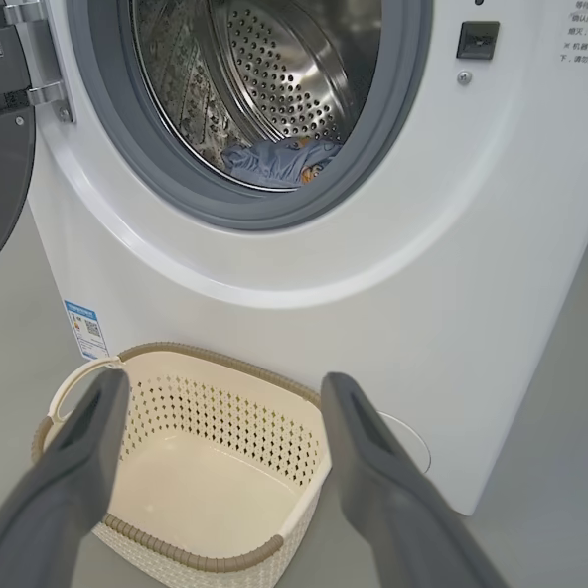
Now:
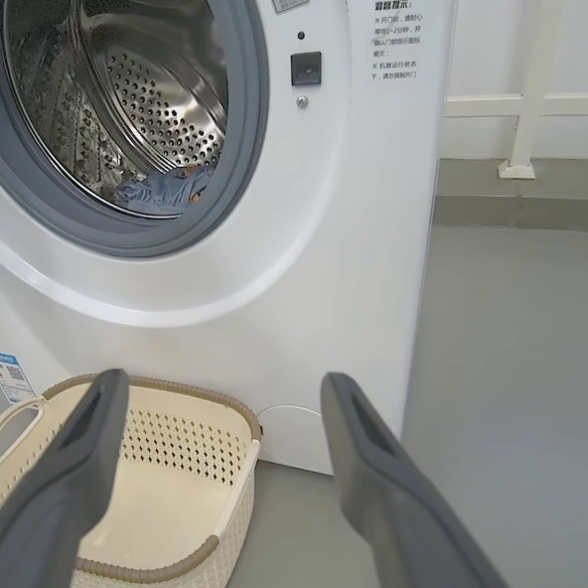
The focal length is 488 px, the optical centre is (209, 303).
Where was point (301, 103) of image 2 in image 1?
[462, 79]
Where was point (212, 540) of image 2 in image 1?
[276, 540]
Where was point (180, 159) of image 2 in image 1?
[288, 129]
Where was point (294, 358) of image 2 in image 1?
[394, 360]
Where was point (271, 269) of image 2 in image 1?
[387, 261]
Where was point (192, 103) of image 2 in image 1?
[311, 69]
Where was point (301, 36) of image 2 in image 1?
[479, 1]
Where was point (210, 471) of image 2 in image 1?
[282, 465]
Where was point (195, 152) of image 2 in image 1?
[305, 123]
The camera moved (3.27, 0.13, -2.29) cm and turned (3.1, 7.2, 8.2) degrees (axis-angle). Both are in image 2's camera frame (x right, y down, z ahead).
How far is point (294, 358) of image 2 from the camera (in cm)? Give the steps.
Same point in image 1: (394, 360)
Lens distortion: small
Corrected for the turn = (394, 360) rotated by (-3.1, -7.2, -8.2) degrees = (336, 362)
Shift in x = 336 - 294 = 42 px
Pixels from centre = 336 - 209 = 127 px
Depth = (focal length × move right - pixels from centre × move ahead) / shift = (488 × 3.27 - 127 × (-2.29)) / 42 = (1595.76 - (-290.83)) / 42 = 1886.59 / 42 = 44.9 cm
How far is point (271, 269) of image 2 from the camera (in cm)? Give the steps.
Same point in image 1: (387, 261)
Lens distortion: small
Corrected for the turn = (387, 261) rotated by (-3.1, -7.2, -8.2) degrees = (314, 269)
Shift in x = 314 - 271 = 43 px
Pixels from centre = 314 - 209 = 105 px
Depth = (focal length × move right - pixels from centre × move ahead) / shift = (488 × 3.27 - 105 × (-2.29)) / 43 = (1595.76 - (-240.45)) / 43 = 1836.21 / 43 = 42.7 cm
